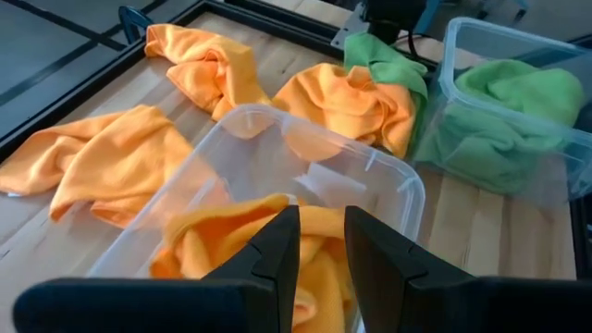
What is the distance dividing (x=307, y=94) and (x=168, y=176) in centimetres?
24.7

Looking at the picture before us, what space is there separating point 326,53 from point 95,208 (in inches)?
18.10

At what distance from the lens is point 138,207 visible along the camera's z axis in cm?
34.5

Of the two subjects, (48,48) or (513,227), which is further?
(48,48)

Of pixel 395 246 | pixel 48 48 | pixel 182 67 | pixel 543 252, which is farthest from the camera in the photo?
pixel 48 48

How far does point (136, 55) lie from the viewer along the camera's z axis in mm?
517

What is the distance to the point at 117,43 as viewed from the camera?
186.8 centimetres

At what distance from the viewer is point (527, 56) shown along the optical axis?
16.97 inches

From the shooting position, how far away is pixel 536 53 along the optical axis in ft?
1.392

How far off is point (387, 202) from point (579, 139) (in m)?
0.225

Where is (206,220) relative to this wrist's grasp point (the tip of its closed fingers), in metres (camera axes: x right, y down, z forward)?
(-0.080, 0.020, 0.119)

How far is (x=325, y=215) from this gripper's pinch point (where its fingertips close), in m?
0.149

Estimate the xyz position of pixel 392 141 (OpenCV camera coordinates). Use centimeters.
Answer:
(13.3, -3.8, 42.3)

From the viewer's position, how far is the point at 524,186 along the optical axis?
41.4cm

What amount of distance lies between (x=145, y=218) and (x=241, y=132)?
0.378 ft

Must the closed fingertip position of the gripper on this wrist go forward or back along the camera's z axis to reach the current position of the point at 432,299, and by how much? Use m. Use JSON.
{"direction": "back", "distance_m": 0.058}

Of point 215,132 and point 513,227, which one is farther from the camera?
point 513,227

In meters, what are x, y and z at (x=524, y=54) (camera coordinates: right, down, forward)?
(0.328, -0.167, 0.430)

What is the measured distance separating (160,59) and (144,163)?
0.247m

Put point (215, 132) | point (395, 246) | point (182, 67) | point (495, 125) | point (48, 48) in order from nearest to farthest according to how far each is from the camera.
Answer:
point (395, 246) < point (215, 132) < point (495, 125) < point (182, 67) < point (48, 48)

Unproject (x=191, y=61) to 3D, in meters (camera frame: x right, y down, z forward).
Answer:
(-0.170, -0.171, 0.475)

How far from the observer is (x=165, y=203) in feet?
0.737

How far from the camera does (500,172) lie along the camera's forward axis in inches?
15.93

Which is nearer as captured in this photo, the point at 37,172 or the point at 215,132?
the point at 215,132

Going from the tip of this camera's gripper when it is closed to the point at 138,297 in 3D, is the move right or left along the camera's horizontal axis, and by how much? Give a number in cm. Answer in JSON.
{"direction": "left", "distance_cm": 2.9}

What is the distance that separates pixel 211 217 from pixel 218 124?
0.277 feet

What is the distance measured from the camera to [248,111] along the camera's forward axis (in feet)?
0.916
